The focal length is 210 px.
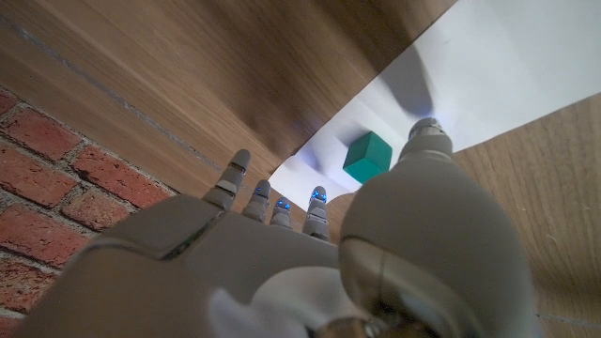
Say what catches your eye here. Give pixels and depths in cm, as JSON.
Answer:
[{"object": "block", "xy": [368, 156], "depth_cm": 15.7}, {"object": "paper", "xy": [498, 66], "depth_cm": 10.6}]

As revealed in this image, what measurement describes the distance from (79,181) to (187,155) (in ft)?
0.902

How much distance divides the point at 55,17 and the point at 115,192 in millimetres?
350

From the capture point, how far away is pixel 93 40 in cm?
19.4

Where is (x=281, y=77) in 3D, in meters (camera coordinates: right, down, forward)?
(-0.017, -0.068, 0.155)

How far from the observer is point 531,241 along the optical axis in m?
0.206

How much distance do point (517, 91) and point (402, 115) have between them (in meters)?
0.057

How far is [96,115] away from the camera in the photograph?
1.057 ft

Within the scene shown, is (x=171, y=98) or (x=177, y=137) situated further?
(x=177, y=137)

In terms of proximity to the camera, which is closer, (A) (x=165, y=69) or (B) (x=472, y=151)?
(B) (x=472, y=151)

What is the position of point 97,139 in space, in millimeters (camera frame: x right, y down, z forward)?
(-406, -67, 410)

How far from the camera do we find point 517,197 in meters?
0.169

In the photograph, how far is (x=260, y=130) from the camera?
0.212 m

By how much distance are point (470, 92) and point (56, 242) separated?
621 mm

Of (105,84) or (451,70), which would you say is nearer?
(451,70)

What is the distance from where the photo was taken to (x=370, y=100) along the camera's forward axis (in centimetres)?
14.5

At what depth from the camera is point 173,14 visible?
14.5 centimetres

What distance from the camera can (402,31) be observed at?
0.109 meters
